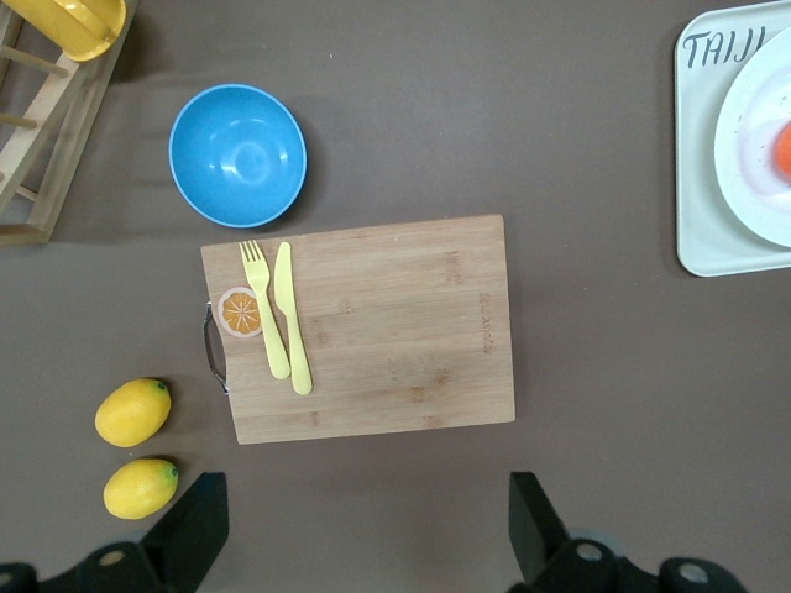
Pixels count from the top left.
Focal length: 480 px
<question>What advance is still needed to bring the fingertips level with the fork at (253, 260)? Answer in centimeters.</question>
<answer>36.5cm</answer>
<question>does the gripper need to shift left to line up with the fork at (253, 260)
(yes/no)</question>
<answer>yes</answer>
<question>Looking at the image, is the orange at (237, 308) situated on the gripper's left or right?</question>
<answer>left</answer>
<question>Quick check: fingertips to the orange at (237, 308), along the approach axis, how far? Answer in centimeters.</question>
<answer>37.2cm</answer>
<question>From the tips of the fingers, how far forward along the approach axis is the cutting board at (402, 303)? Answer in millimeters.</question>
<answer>370mm</answer>
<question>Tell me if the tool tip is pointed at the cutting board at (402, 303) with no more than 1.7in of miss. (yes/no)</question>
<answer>yes</answer>
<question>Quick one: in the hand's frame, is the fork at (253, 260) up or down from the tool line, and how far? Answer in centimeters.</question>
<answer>up 7.6cm</answer>
